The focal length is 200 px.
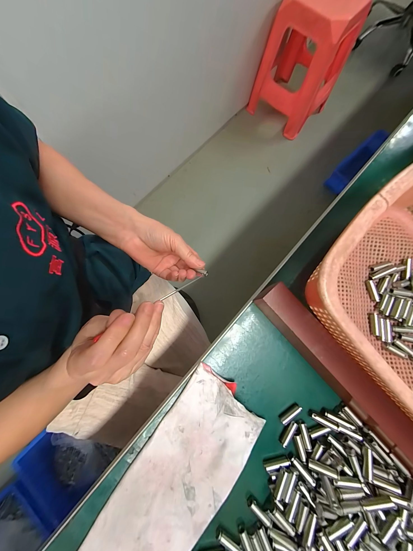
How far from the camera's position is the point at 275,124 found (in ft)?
3.894

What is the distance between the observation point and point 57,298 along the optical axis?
0.198 meters

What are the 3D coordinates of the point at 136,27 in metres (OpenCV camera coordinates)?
(-0.156, -0.551, 0.442)

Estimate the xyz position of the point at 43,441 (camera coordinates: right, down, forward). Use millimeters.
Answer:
(-667, 680, 811)

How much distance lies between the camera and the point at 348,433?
0.194 metres

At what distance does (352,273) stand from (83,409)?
44.1cm

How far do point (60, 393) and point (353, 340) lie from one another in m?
0.305

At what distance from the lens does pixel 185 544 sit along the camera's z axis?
17.3 centimetres

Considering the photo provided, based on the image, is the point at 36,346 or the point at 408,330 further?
the point at 408,330

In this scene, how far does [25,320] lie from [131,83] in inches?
28.88

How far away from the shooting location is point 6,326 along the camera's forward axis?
15.2cm

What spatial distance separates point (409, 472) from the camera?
18.7 cm

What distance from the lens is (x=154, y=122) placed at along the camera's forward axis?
2.331ft

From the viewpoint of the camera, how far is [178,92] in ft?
2.052

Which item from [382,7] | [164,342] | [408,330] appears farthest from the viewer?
[382,7]

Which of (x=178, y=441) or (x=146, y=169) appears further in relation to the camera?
(x=146, y=169)

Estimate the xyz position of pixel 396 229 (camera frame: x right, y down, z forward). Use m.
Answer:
(0.228, -0.056, 0.239)

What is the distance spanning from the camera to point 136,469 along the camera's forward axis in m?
0.182

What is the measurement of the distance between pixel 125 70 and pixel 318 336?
0.794m

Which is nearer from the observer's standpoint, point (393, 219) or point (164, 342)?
point (393, 219)

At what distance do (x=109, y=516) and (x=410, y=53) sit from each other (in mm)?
2218

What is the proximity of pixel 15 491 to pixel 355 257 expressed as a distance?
4.168ft

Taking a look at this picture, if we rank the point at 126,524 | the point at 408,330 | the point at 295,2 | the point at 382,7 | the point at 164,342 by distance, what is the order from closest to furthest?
the point at 126,524
the point at 408,330
the point at 164,342
the point at 295,2
the point at 382,7
